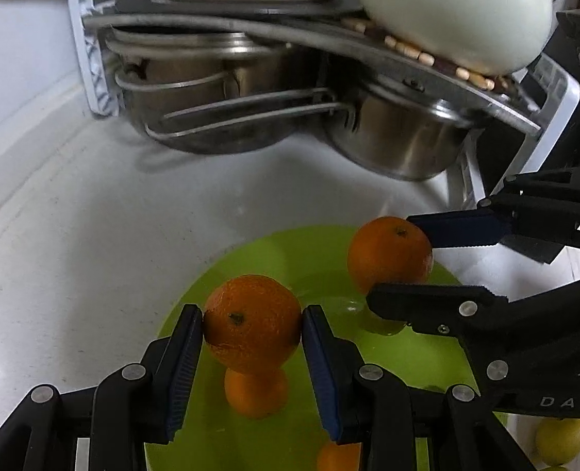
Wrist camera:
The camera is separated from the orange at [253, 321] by 10.9 centimeters.
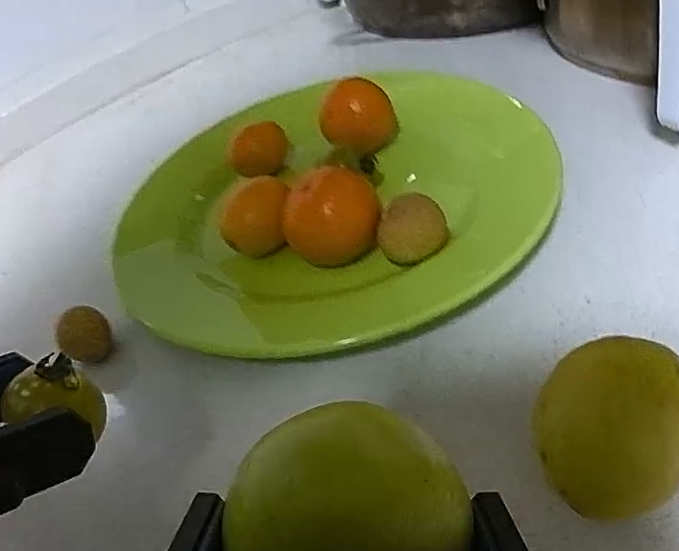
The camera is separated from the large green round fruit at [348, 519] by 9.1 centimeters.
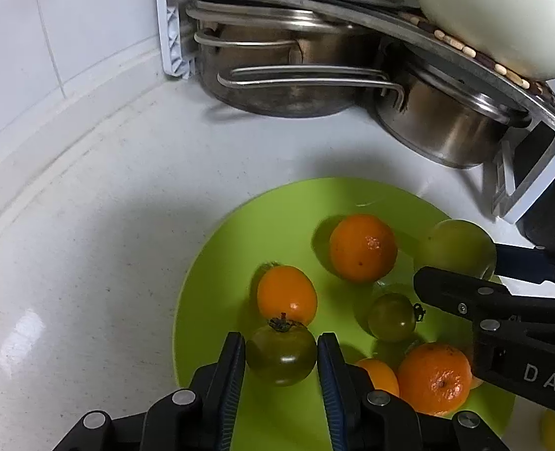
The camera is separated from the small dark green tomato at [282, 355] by 10.6 centimeters.
